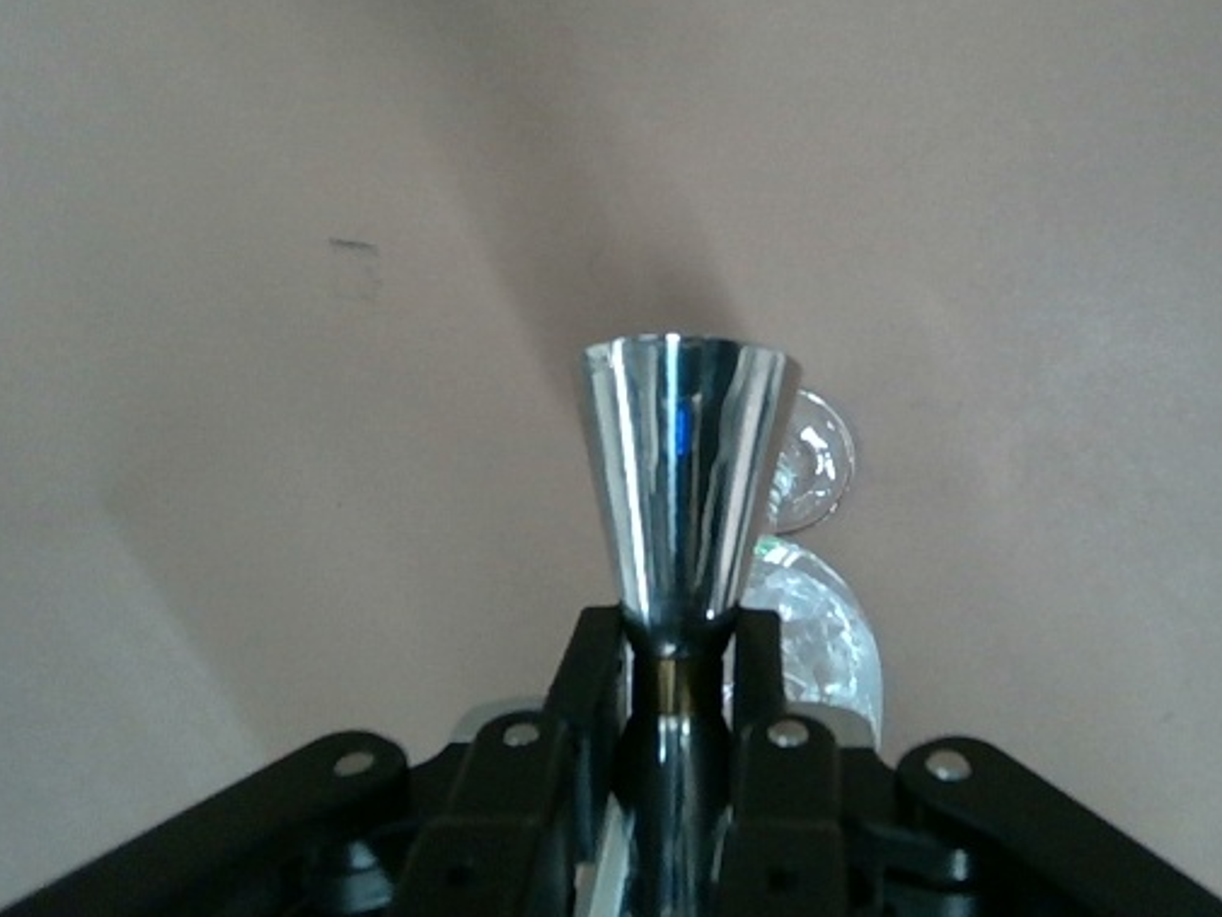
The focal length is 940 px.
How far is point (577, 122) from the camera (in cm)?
35.3
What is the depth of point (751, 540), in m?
0.15
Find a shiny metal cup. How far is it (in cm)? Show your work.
Position in the image: (688, 410)
Edges: (687, 337), (711, 648)
Apparent size = sqrt((711 - 687)^2 + (648 - 337)^2) = 312 px
Actual size ≈ 4.8 cm
Depth = focal length * actual size / apparent size = 940 * 4.8 / 312 = 14.5 cm
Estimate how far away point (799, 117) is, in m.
0.34
